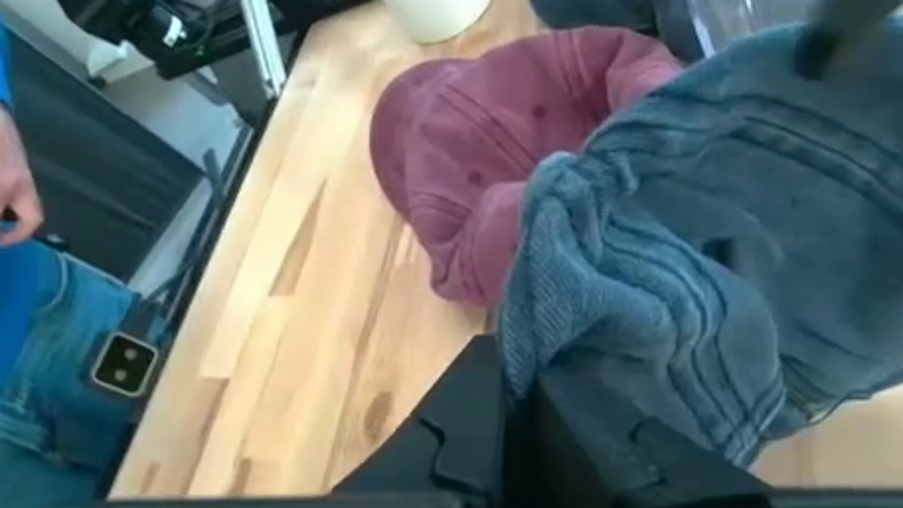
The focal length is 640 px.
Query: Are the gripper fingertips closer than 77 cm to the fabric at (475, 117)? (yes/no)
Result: Yes
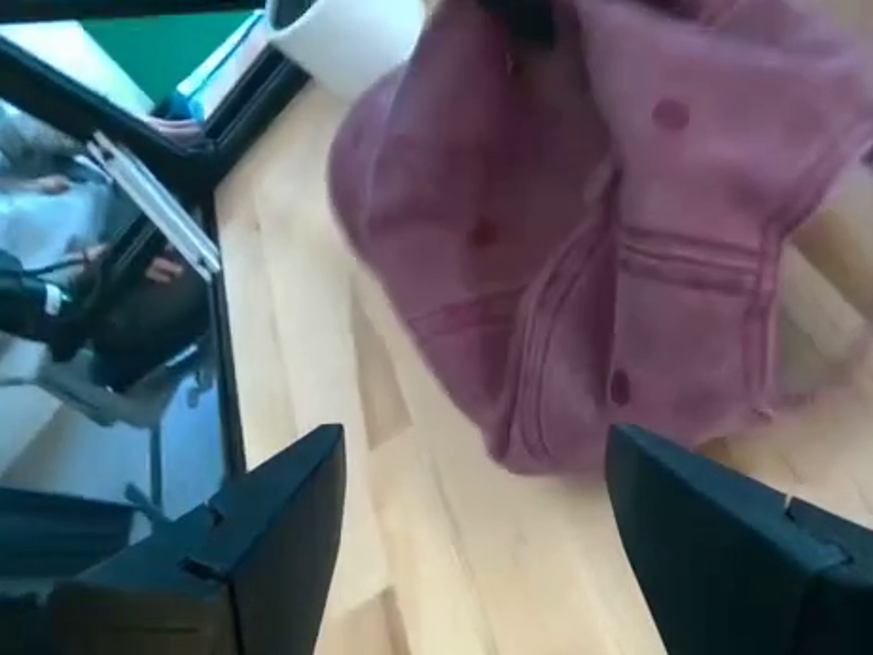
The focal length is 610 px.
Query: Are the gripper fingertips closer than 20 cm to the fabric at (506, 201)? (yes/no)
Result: Yes
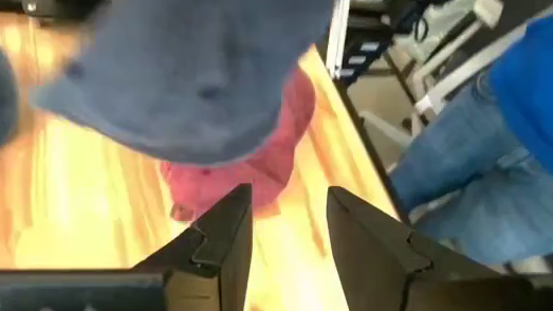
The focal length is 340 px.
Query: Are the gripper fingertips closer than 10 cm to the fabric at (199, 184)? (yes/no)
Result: No
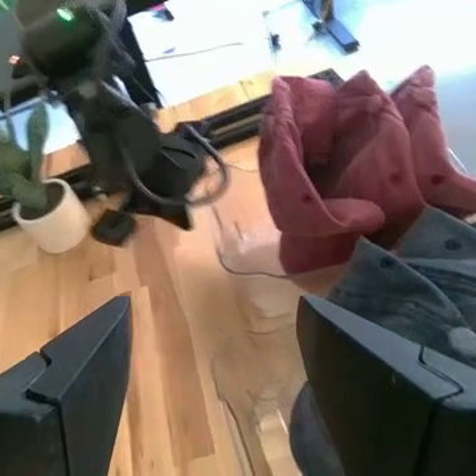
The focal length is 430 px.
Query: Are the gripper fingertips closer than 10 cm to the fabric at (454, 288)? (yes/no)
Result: No
